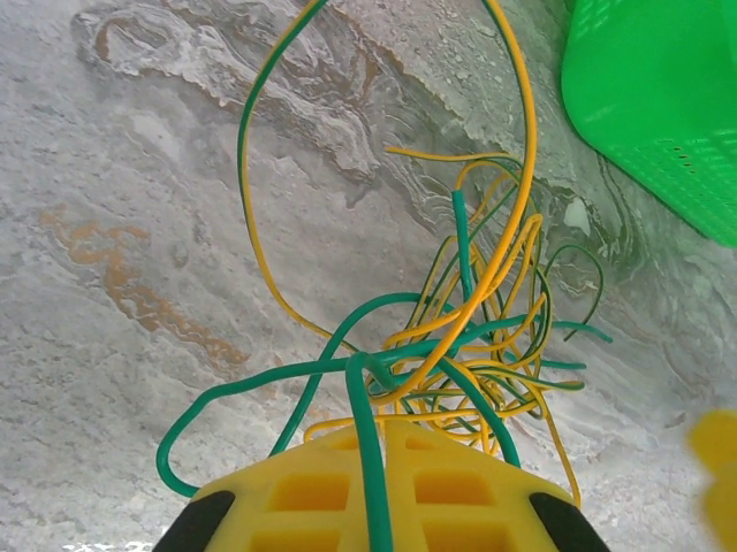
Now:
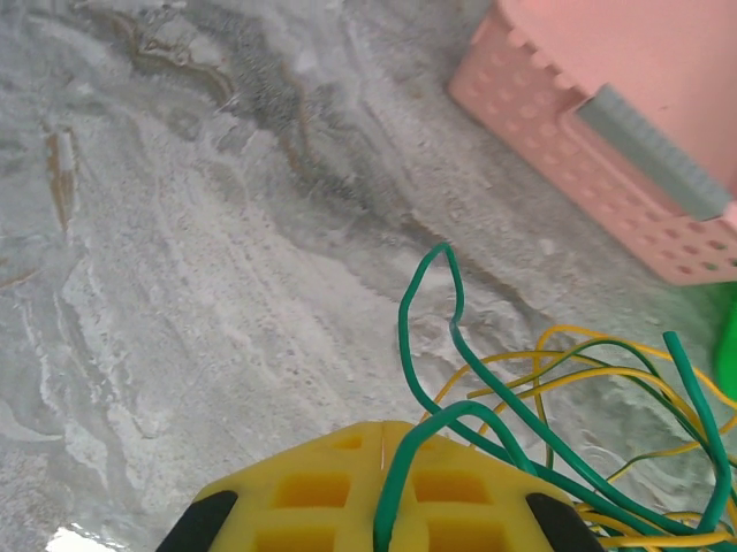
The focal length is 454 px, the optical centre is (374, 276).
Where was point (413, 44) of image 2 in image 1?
out of view
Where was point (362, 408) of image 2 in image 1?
[37, 171]
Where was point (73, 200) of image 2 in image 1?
out of view
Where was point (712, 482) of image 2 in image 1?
[568, 222]
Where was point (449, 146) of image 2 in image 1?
out of view
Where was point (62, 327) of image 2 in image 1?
out of view
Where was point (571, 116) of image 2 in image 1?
out of view
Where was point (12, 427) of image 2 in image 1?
out of view
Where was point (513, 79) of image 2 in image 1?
out of view
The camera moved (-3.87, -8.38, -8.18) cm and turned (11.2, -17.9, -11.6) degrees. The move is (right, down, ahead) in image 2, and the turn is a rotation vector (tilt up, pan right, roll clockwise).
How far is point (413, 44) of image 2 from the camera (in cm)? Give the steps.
Match in image 1: out of view, so can't triangulate
Depth by eye ≈ 27.3 cm
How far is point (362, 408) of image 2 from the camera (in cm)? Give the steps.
Match in image 1: (37, 171)
Lens distortion: small
Corrected for the turn = (37, 171) rotated by (-11.2, 17.9, 11.6) degrees = (241, 229)
Parallax in y = 229 - 408 = -179 px
Pixels from centre = 229 - 276 = -47 px
Depth = (focal length · move down - pixels from centre · move ahead) / parallax = (454 · (-8.38) - (-47) · (-8.18)) / (-179) = (-3804.52 - 384.46) / (-179) = -4188.98 / (-179) = 23.4 cm
